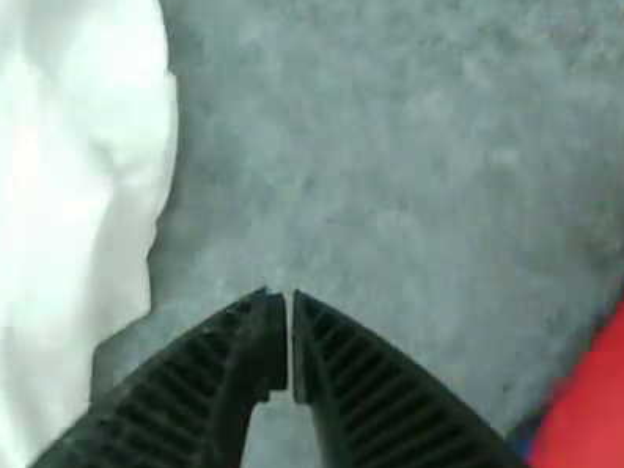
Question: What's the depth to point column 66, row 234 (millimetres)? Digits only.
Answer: 204

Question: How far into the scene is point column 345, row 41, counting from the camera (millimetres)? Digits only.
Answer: 189

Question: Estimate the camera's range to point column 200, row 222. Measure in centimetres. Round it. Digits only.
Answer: 20

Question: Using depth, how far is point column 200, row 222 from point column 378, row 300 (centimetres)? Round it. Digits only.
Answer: 6

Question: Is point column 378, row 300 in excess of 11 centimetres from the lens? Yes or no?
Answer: yes

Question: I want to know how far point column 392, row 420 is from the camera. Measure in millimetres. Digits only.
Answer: 100

